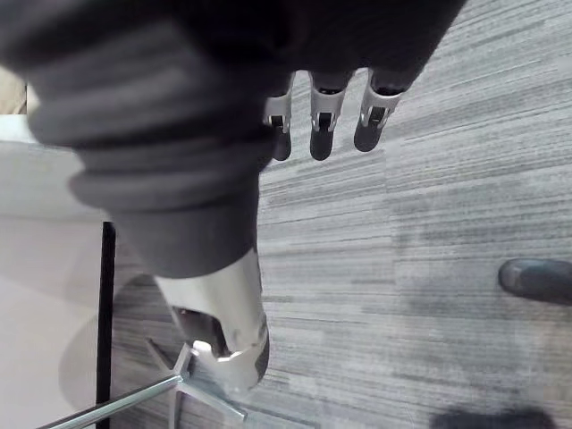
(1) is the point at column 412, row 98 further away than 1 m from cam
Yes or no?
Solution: No
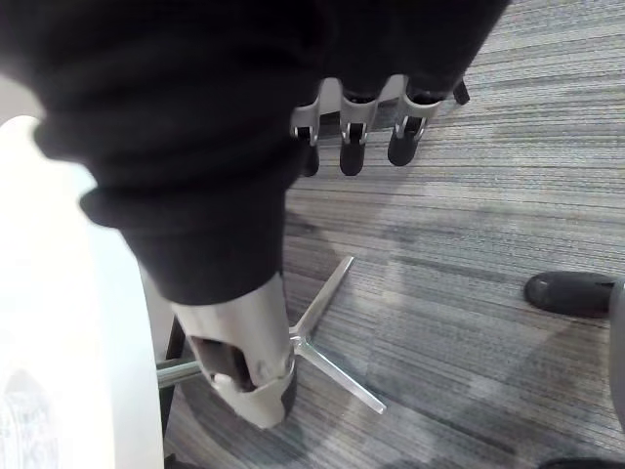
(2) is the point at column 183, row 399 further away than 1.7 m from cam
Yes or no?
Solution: No
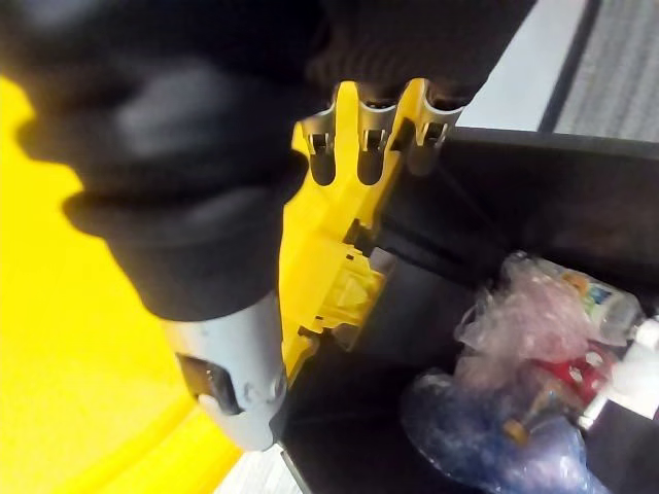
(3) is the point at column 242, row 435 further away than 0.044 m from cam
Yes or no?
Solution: Yes
